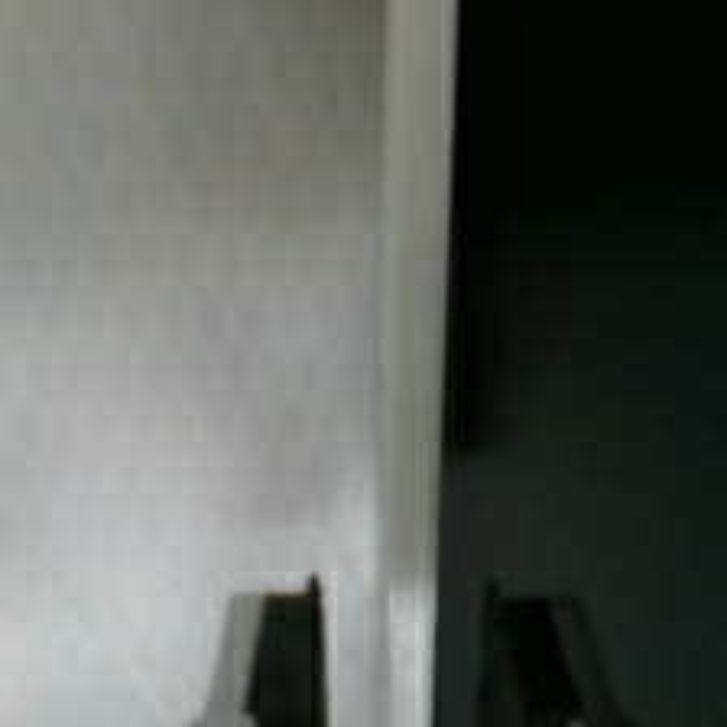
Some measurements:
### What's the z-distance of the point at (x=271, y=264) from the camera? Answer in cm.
approx. 9.3 cm

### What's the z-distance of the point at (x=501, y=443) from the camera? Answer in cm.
approx. 10.4 cm

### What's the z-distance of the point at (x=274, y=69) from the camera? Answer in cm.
approx. 9.0 cm

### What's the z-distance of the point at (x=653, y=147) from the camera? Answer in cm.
approx. 9.4 cm

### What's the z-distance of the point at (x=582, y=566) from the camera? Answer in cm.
approx. 11.1 cm

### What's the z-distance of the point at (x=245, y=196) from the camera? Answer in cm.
approx. 9.2 cm

